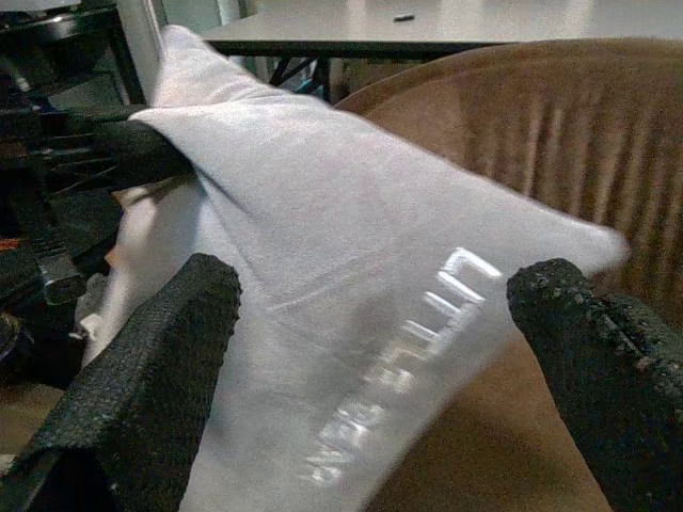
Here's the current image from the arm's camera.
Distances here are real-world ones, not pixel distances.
(1) how far between pixel (606, 396) and pixel (204, 155)
No need to be exact.
Solution: about 190 millimetres
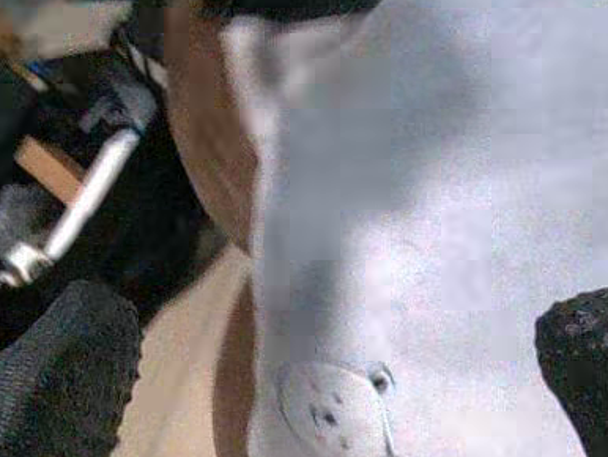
(2) how far between pixel (167, 445) and pixel (473, 456)
No need to be exact.
Solution: about 784 millimetres
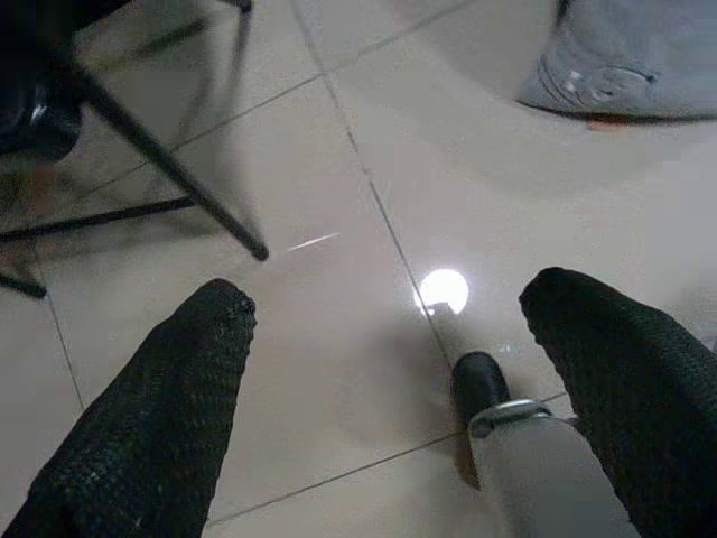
(3) how far between pixel (399, 150) and pixel (304, 81)
No need to be exact.
Solution: about 194 millimetres
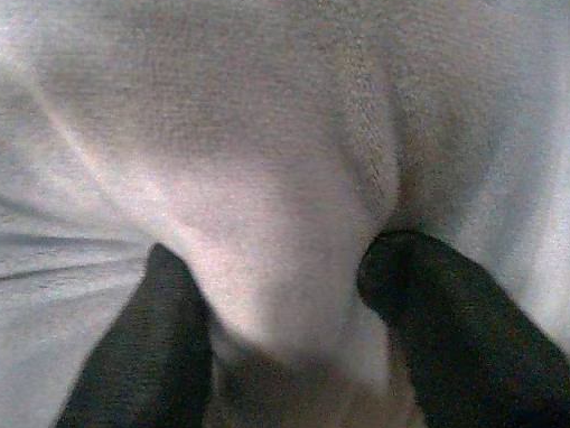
(4) how far between pixel (157, 205) and pixel (329, 113)
No need to be exact.
Solution: about 30 millimetres
